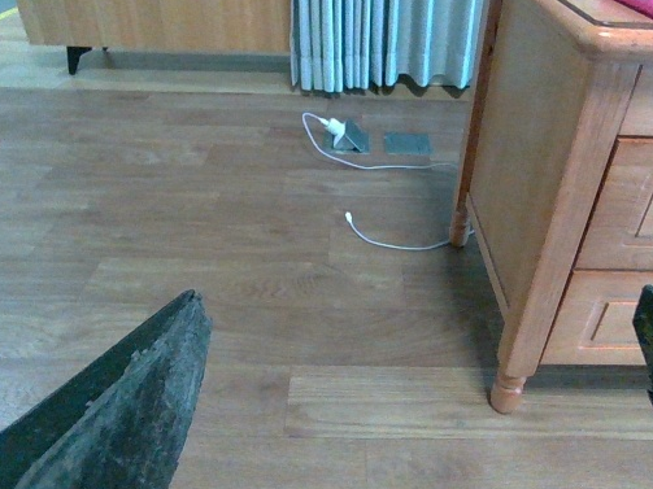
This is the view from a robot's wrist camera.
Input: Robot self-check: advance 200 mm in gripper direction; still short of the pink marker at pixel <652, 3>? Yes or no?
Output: yes
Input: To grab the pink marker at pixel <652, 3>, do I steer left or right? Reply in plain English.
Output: Right, that's it.
